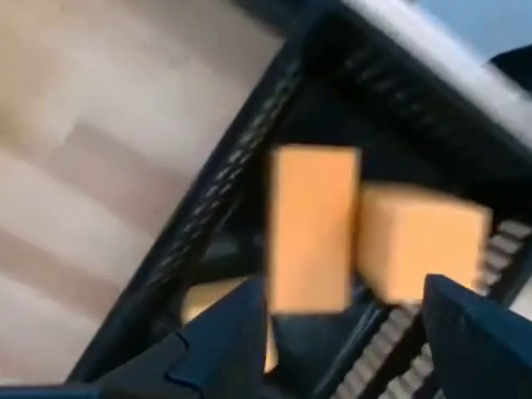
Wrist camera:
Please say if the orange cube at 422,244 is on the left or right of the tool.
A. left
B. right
B. right

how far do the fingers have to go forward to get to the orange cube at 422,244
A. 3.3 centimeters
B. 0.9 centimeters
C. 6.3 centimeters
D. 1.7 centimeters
A. 3.3 centimeters

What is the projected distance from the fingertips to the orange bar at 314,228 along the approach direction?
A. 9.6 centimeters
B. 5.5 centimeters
B. 5.5 centimeters

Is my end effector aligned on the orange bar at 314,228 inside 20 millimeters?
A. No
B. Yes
B. Yes

